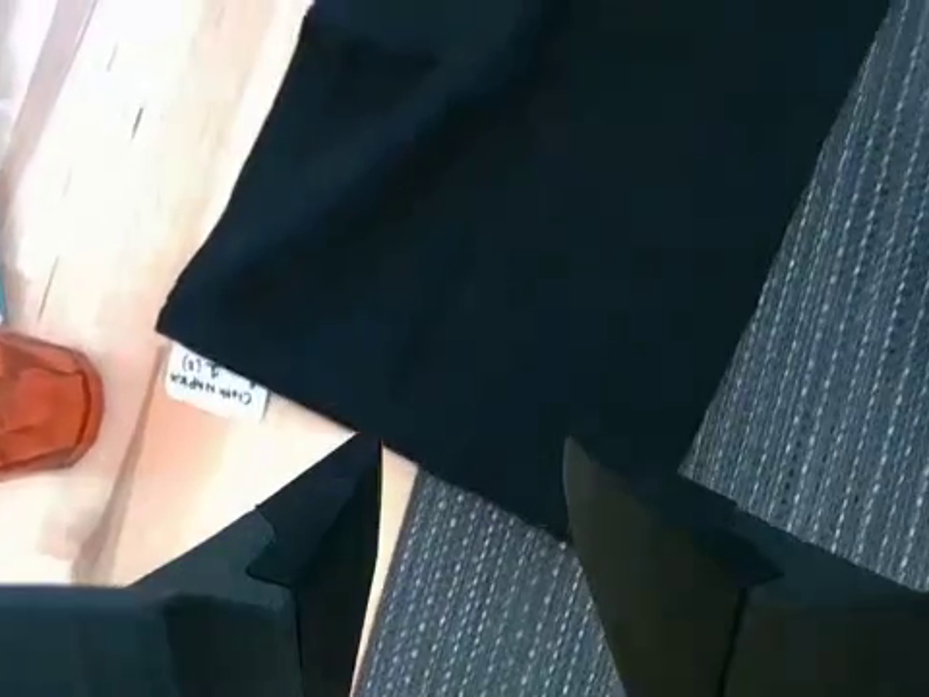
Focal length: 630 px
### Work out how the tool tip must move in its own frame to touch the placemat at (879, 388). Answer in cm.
15.3 cm to the right; 3.1 cm down; 10.7 cm forward

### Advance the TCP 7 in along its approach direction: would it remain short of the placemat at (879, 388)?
nope

